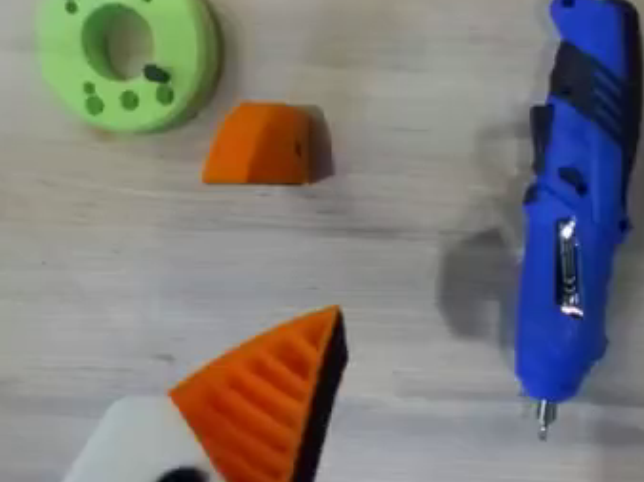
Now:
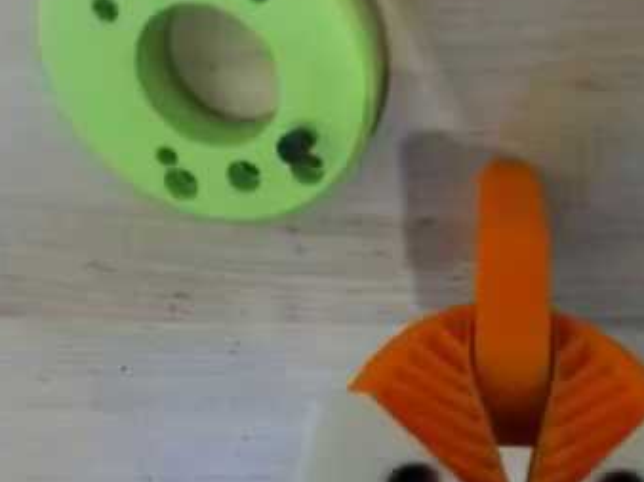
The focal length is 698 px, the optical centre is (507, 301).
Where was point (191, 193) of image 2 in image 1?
[99, 111]
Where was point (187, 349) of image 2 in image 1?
[87, 248]
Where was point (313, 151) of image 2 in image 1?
[169, 84]
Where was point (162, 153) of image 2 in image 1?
[86, 86]
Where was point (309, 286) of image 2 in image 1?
[170, 200]
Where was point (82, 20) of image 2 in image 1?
[59, 13]
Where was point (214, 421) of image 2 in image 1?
[97, 313]
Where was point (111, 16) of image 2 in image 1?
[73, 11]
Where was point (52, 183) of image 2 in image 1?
[28, 124]
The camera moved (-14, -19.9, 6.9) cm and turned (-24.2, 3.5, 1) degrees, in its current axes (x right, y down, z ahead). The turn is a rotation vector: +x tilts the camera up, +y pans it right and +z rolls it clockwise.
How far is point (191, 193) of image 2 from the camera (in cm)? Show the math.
Match in image 1: (99, 111)
Lens distortion: small
Without the rotation = (99, 111) rotated by (24.2, -3.5, -1) degrees = (-83, -282)
Disparity in y = -282 - 193 = -475 px
Pixels from centre = -282 - 301 = -583 px
Depth = (focal length * move down - pixels from centre * move ahead) / disparity = (698 * (-19.9) - (-583) * 6.9) / (-475) = (-13890.2 - (-4022.7)) / (-475) = -9867.5 / (-475) = 20.8 cm
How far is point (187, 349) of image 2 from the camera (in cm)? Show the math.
Match in image 1: (87, 248)
Lens distortion: small
Without the rotation = (87, 248) rotated by (24.2, -3.5, -1) degrees = (-41, -79)
Disparity in y = -79 - 349 = -428 px
Pixels from centre = -79 - 301 = -380 px
Depth = (focal length * move down - pixels from centre * move ahead) / disparity = (698 * (-19.9) - (-380) * 6.9) / (-428) = (-13890.2 - (-2622)) / (-428) = -11268.2 / (-428) = 26.3 cm
